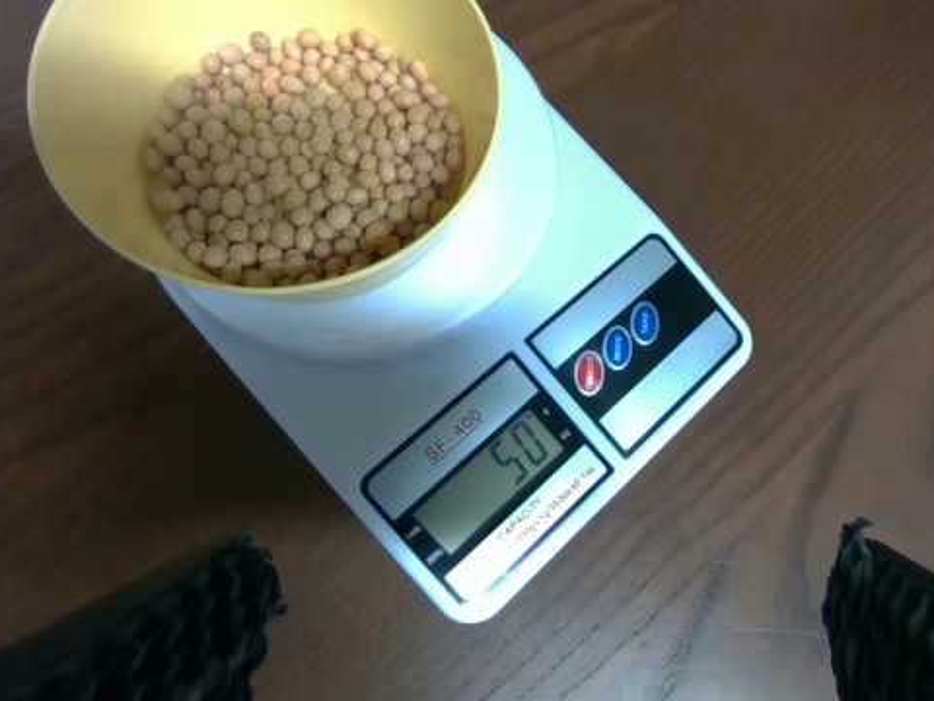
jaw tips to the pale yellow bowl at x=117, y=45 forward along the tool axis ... 12 centimeters
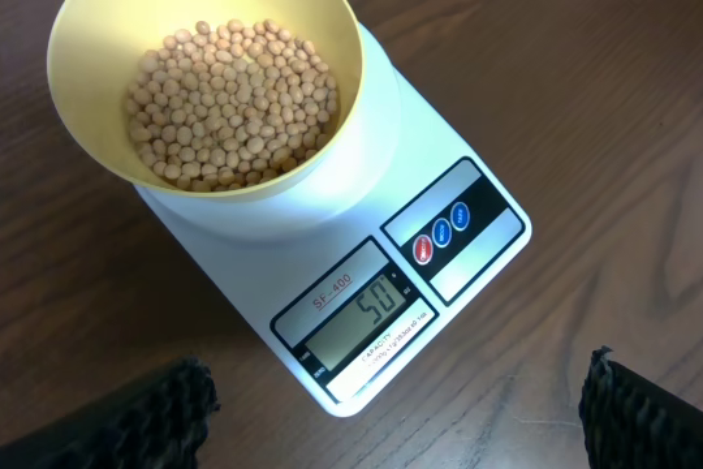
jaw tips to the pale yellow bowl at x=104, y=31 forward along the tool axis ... 12 centimeters
